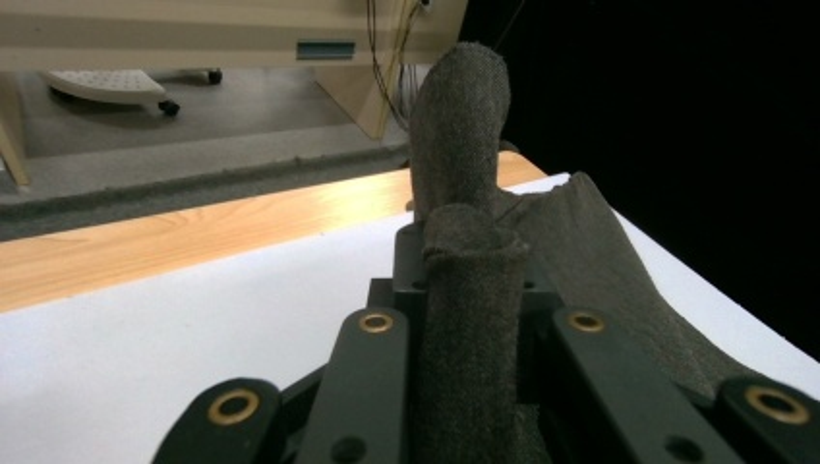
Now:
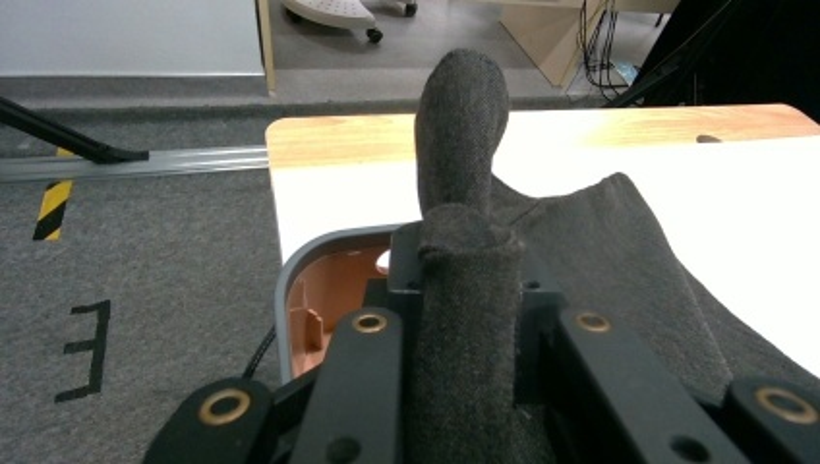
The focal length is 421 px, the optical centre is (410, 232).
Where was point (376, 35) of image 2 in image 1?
[171, 108]
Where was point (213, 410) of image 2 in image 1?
on the gripper
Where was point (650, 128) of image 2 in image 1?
[353, 202]
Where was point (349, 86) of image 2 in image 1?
[135, 167]
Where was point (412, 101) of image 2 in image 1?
[215, 174]
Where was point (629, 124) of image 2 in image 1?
[327, 202]
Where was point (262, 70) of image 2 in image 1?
[2, 165]
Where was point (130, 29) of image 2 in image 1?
out of view
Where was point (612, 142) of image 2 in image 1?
[296, 229]
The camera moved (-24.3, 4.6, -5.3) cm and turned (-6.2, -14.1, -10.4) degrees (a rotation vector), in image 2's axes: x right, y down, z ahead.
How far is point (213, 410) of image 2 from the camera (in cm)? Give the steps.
Match in image 1: it moves with the camera, so can't triangulate
Depth by eye ≈ 5.8 cm
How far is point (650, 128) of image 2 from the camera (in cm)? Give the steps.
Match in image 1: (353, 202)
Lens distortion: small
With the camera's turn undone = (353, 202) rotated by (6.2, 14.1, 10.4) degrees = (467, 155)
Parallax in x = 467 - 650 = -183 px
Pixels from centre = 467 - 410 = 57 px
Depth = (focal length * move right - pixels from centre * move ahead) / parallax = (421 * (-24.3) - 57 * (-5.3)) / (-183) = (-10230.3 - (-302.1)) / (-183) = -9928.2 / (-183) = 54.3 cm
